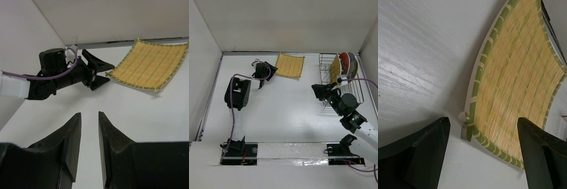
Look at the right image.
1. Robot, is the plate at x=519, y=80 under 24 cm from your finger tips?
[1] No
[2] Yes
[2]
